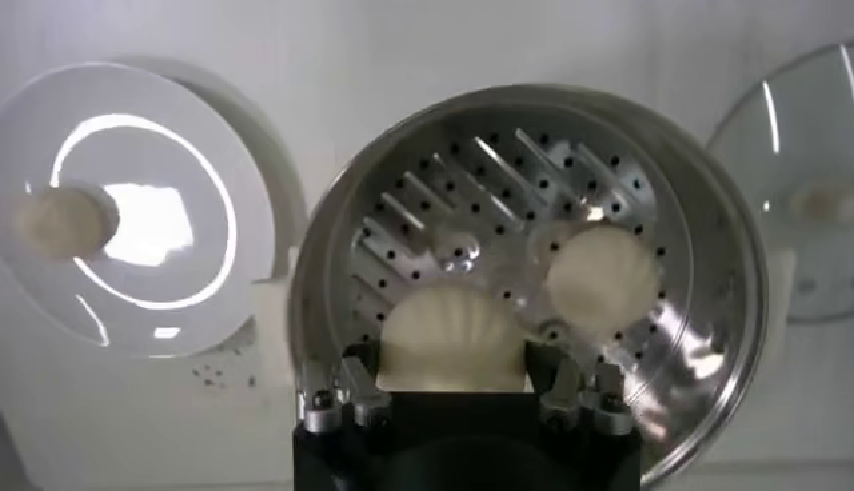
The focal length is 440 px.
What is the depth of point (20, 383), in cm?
56.0
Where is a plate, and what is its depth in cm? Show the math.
Pixel: (111, 134)
Opposite edges: (137, 70), (137, 355)
Size in pixels = 355 − 70 = 285 px
Physical size ≈ 31.9 cm
Depth = focal length × physical size ÷ size in pixels = 440 × 31.9 ÷ 285 = 49.2 cm
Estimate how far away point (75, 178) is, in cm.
47.4
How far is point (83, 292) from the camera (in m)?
0.508
